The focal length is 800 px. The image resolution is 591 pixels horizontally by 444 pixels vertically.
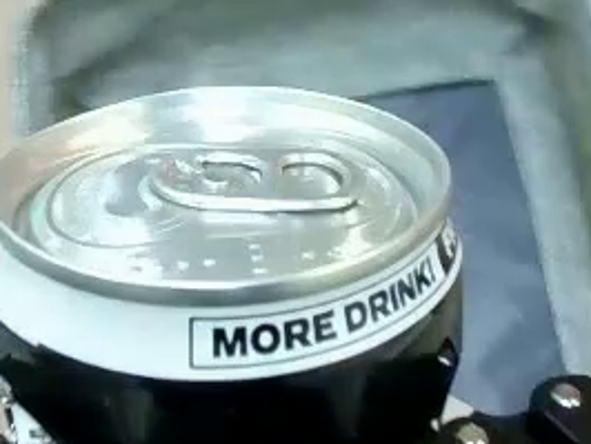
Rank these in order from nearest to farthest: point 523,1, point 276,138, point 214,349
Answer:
point 214,349 → point 276,138 → point 523,1

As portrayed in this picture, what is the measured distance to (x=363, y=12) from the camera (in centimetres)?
34.4

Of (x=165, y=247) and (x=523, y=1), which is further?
(x=523, y=1)

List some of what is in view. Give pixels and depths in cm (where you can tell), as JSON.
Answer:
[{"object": "basket", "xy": [581, 103]}, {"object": "can", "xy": [223, 300], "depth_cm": 9.7}]

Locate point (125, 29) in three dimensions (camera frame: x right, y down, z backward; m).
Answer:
(-0.070, -0.079, -0.320)

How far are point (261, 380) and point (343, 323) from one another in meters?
0.012

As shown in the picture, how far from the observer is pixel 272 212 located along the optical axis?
0.368 feet

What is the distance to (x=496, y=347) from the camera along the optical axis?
321mm

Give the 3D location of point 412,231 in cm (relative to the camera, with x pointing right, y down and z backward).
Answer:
(1.6, 0.1, -10.9)

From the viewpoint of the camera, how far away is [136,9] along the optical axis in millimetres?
312

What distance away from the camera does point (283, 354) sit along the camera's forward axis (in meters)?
0.097

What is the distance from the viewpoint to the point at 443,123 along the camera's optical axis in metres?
0.344

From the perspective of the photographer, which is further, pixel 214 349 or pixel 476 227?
pixel 476 227

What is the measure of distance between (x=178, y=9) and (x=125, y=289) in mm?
247

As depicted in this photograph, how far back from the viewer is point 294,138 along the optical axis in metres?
0.131

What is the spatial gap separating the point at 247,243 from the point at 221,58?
0.257 m

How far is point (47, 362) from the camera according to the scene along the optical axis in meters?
0.102

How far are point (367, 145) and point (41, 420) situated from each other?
0.215 ft
